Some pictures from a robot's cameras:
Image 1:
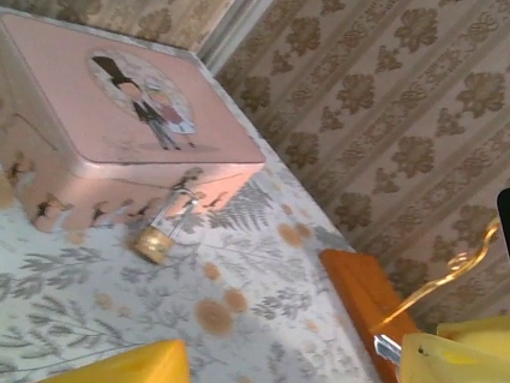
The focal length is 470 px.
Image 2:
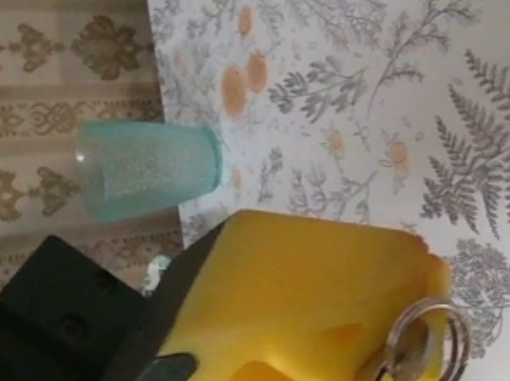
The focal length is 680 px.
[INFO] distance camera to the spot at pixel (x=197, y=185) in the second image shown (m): 0.546
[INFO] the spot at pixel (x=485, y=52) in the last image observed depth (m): 0.301
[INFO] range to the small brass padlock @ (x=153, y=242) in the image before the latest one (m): 0.432
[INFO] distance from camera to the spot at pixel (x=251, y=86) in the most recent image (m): 0.496
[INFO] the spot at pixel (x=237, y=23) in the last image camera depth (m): 0.504
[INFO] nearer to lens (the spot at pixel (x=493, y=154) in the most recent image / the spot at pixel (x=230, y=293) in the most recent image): spot at pixel (x=230, y=293) in the most recent image
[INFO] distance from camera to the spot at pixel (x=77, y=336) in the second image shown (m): 0.154
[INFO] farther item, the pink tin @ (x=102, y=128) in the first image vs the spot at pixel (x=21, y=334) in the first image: pink tin @ (x=102, y=128) in the first image
